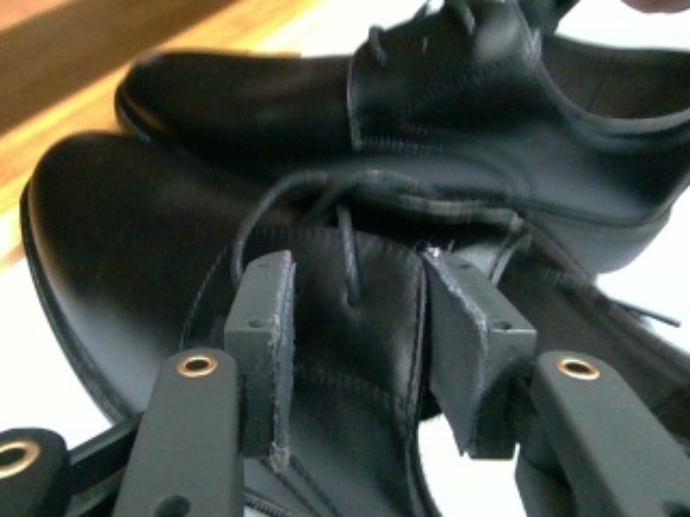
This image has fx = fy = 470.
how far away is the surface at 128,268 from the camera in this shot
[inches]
Roughly 5.9 inches.
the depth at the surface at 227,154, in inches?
About 8.4 inches from the camera.
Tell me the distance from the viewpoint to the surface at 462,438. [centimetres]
It's about 8.3 centimetres away.
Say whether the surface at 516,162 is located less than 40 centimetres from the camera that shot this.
Yep
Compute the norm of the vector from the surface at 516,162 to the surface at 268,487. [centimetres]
About 16.2 centimetres, straight-line.
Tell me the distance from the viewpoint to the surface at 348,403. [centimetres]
The surface at 348,403 sits about 10.9 centimetres away.
